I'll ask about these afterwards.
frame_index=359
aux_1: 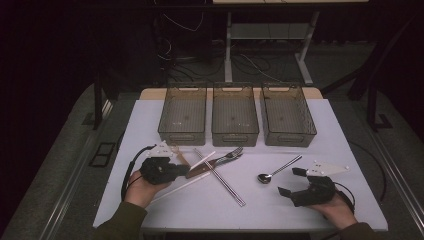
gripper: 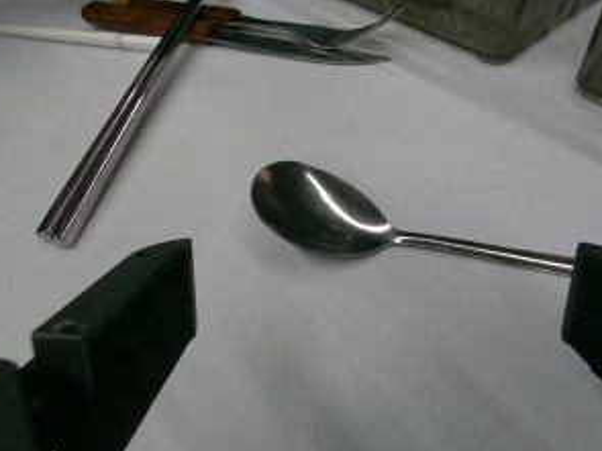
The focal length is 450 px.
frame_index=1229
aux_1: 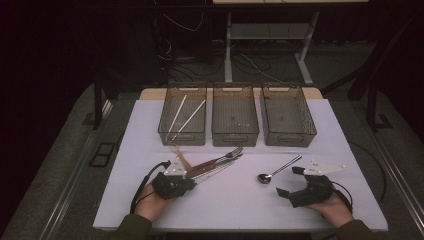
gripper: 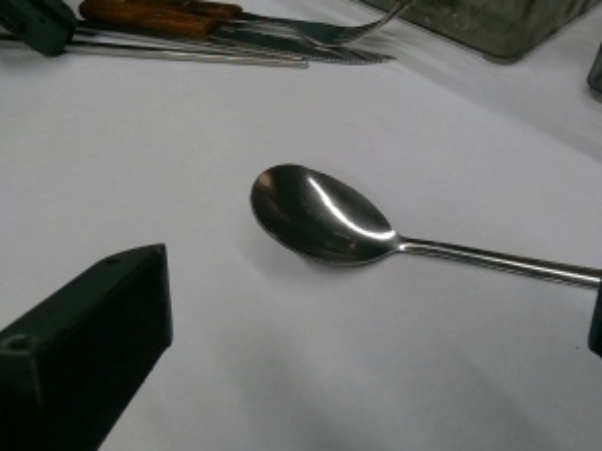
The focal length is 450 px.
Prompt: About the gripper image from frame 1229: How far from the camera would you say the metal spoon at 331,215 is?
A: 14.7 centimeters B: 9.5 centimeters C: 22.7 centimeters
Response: A

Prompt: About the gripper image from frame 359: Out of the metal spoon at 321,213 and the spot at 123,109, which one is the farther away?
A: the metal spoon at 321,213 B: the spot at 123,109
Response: B

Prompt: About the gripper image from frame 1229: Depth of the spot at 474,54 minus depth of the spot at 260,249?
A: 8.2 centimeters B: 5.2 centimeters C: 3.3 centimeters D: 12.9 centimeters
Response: B

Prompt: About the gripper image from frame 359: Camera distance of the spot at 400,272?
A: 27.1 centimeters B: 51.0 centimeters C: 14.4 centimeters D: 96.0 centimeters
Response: C

